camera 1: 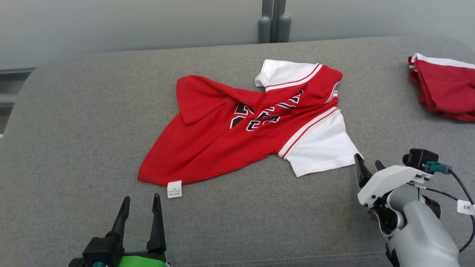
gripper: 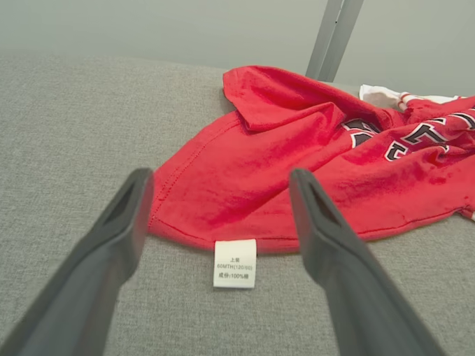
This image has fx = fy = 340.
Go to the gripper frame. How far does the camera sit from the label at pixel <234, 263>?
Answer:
8.0 inches
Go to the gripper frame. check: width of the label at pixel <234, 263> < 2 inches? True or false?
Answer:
True
